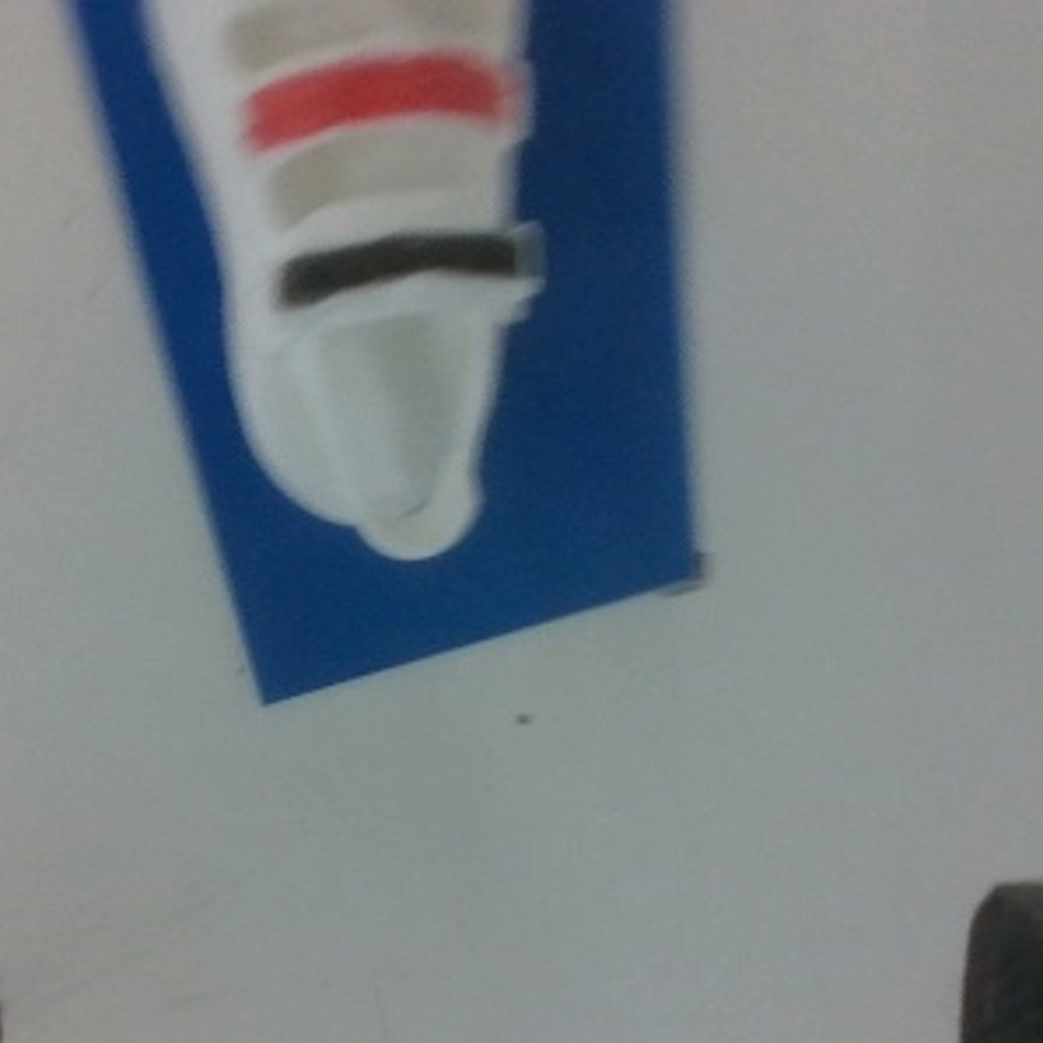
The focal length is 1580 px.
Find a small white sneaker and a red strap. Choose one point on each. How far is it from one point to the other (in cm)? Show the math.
Small white sneaker: at (348, 99), depth ≈ 23.2 cm
Red strap: at (446, 85), depth ≈ 23.8 cm
Gap across the image ≈ 1.5 cm
Depth gap = 23.8 - 23.2 = 0.6 cm
Distance = sqrt(gap across the image^2 + depth gap^2) = sqrt(1.5^2 + 0.6^2) = 1.6 cm
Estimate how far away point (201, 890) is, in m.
0.360
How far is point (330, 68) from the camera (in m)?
0.230
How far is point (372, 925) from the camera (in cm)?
38.4
